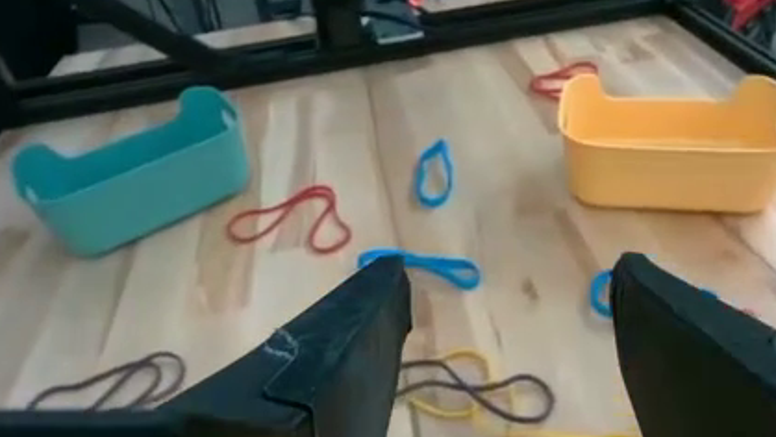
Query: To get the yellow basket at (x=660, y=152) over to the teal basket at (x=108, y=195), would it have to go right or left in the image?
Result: left
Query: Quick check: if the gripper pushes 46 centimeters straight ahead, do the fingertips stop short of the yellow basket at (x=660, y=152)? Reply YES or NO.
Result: NO
